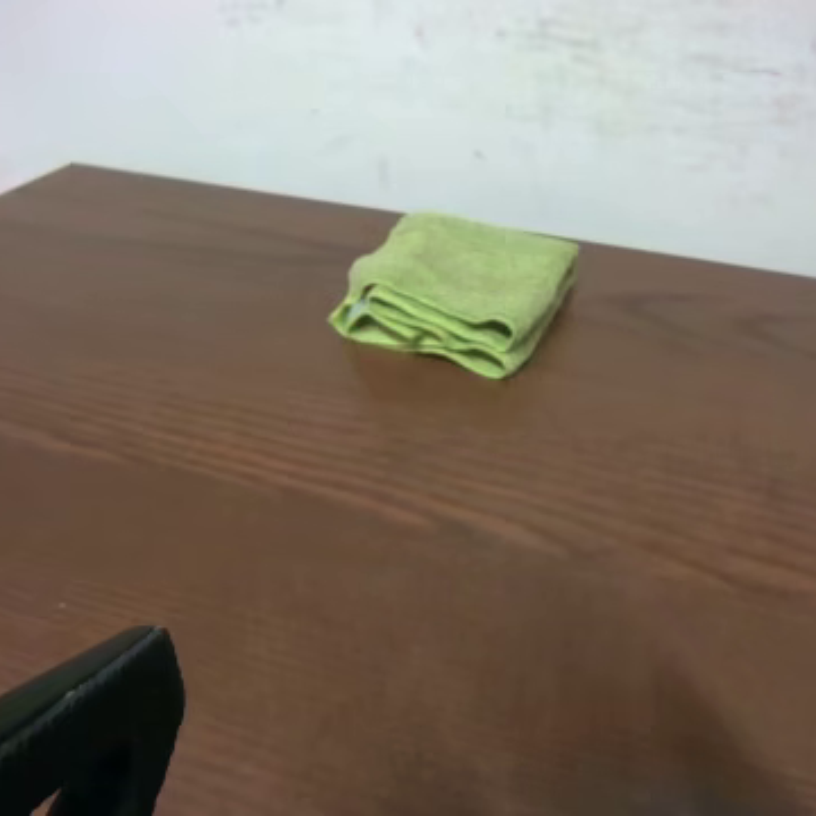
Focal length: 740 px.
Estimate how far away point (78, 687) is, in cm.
7.5
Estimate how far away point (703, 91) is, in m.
0.570
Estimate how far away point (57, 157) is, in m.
0.724
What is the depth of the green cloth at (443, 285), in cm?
47.3
